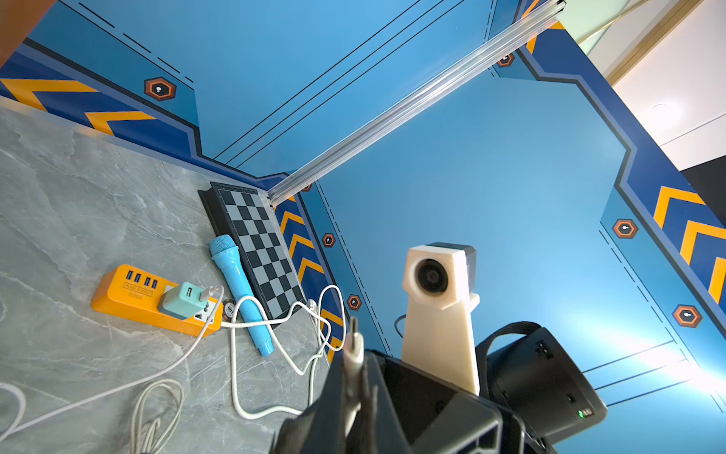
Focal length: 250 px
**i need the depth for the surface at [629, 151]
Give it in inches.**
23.8 in

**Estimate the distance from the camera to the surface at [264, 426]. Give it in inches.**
17.2 in

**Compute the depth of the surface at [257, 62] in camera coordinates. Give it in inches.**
18.0 in

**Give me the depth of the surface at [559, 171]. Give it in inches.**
25.3 in

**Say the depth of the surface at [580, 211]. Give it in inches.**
24.4 in

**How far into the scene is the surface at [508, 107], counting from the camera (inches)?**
27.4 in

